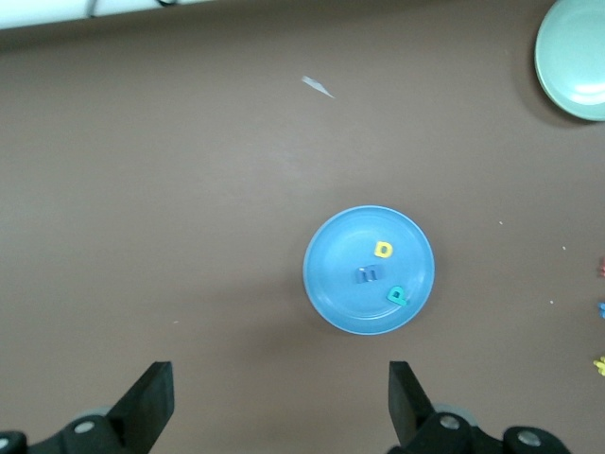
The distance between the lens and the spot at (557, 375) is 594 millimetres.
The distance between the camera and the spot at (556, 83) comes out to 560 millimetres.
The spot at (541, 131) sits 570 millimetres from the camera.
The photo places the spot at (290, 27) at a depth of 554 millimetres.
